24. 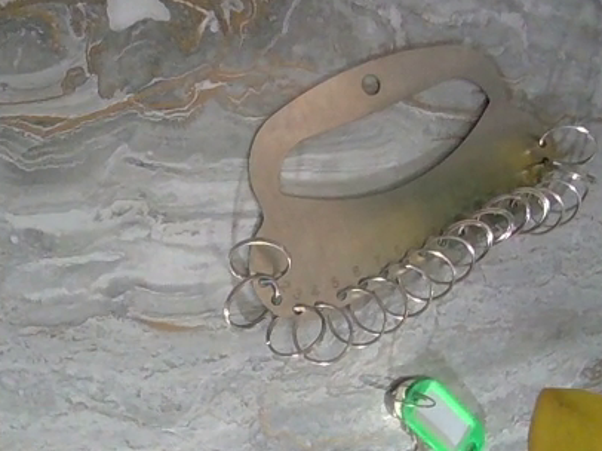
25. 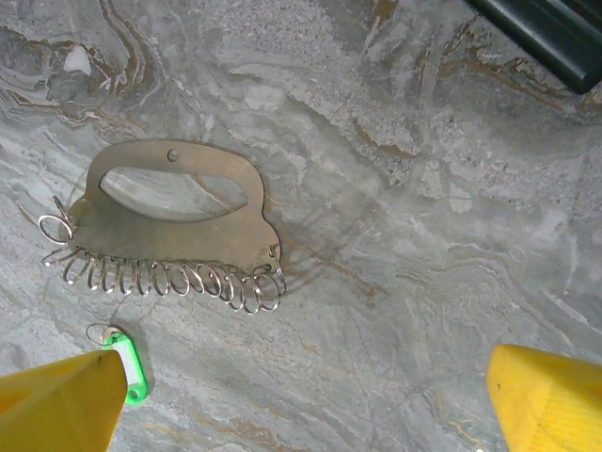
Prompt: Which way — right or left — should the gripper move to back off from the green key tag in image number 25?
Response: right

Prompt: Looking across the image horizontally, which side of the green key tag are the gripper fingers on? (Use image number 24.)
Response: left

